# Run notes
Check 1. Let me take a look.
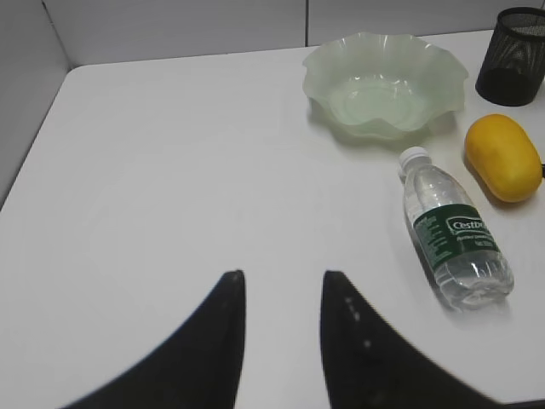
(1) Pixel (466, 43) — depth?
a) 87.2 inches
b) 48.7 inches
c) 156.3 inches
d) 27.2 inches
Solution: d
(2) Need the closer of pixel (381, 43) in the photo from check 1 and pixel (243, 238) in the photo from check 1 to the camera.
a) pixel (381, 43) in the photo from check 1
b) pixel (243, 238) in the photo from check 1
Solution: b
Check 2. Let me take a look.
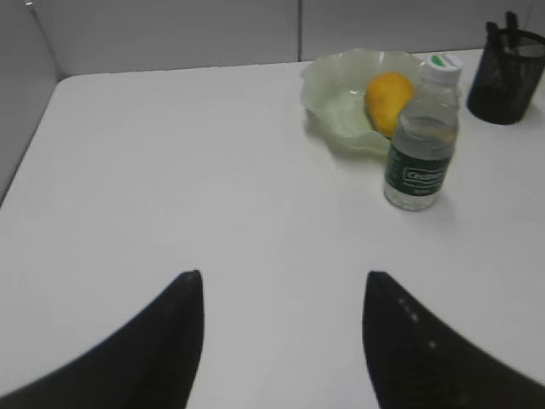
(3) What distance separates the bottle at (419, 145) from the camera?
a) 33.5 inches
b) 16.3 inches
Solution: b
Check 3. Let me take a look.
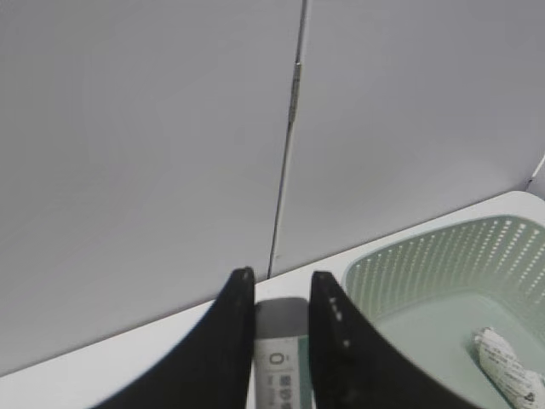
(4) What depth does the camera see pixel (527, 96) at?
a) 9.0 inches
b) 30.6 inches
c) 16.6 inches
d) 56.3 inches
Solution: c
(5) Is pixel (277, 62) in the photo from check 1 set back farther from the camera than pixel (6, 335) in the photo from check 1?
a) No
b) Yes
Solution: b
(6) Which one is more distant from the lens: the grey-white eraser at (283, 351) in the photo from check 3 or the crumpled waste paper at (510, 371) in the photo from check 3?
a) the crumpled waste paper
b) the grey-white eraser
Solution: a
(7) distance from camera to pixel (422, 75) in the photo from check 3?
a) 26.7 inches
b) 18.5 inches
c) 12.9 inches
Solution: c
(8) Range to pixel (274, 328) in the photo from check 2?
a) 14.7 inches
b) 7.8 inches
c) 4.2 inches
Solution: a
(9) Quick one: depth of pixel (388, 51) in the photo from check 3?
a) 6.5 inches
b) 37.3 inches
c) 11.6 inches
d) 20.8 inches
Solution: c
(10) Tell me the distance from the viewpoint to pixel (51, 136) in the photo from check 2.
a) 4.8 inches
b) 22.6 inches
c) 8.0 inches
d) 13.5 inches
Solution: b
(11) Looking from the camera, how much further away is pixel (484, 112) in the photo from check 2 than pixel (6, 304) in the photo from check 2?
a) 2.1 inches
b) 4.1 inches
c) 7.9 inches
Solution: c
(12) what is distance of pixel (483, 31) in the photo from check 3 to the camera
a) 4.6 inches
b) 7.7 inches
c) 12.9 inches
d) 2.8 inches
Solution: c
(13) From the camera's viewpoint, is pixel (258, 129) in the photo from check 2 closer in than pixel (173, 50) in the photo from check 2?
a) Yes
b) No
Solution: a
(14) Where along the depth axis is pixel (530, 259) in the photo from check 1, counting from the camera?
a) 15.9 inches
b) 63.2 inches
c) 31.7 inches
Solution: a
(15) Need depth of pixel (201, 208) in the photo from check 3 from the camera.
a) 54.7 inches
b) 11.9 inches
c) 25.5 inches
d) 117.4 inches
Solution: b
